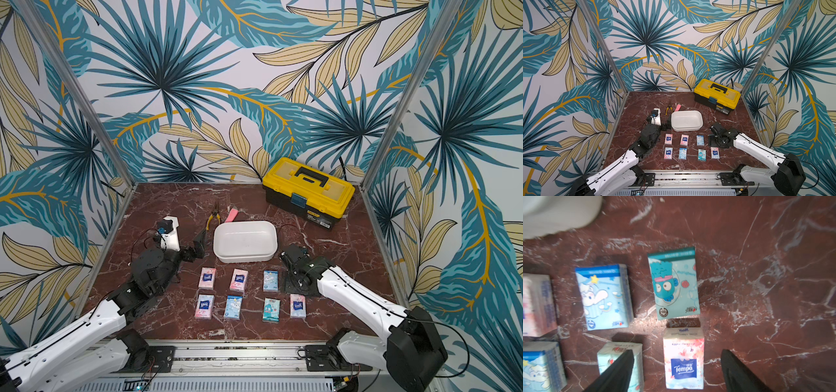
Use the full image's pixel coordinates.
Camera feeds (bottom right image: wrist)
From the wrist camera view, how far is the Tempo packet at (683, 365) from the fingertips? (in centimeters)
I estimate 6.2 centimeters.
